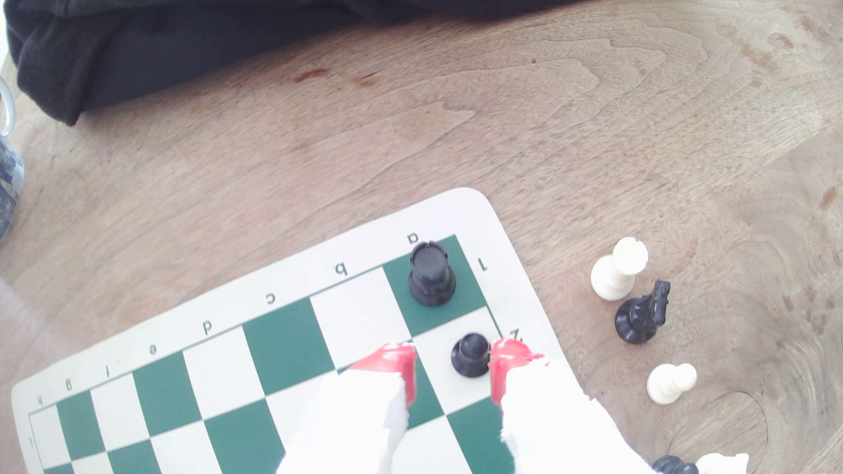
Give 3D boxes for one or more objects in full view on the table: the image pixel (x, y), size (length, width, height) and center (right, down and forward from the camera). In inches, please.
white chess pawn: [665, 383], [0.7, 0.6, 1.2], [4.3, 2.6, 8.3] in
white chess pawn: [612, 276], [0.7, 0.7, 1.4], [3.4, 0.6, 9.1] in

